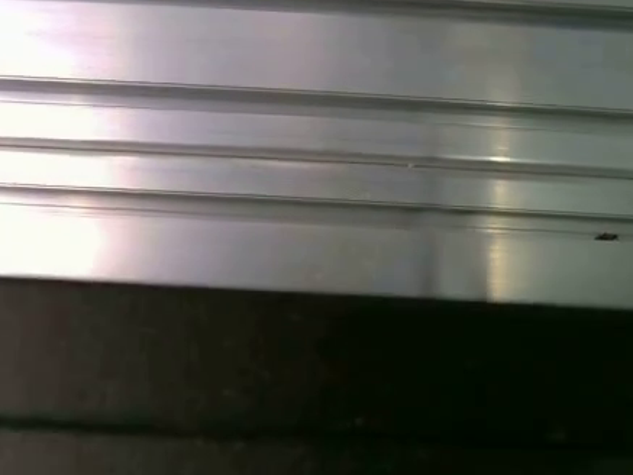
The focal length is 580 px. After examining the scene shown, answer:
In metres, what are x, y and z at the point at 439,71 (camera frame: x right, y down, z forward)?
(0.046, -0.062, 0.222)

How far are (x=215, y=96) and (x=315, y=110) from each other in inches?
1.49

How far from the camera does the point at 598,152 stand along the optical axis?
225 millimetres

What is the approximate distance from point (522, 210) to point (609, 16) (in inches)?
3.22

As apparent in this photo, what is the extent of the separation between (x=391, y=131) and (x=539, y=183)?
0.197ft

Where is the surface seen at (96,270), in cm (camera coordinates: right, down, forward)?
(-8.2, 1.2, 21.1)

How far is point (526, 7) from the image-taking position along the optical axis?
0.225 meters

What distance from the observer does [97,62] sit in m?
0.215

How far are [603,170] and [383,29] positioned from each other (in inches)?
3.93

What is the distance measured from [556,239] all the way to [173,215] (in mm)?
146

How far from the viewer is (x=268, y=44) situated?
0.219 meters

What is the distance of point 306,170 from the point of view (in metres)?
0.219

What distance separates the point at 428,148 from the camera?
0.221 m

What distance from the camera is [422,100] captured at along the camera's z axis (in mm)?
221

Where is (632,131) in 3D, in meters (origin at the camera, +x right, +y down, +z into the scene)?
(0.121, -0.041, 0.226)

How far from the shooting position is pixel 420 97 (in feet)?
0.724

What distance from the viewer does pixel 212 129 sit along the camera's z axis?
0.218m

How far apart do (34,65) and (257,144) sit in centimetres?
8.8
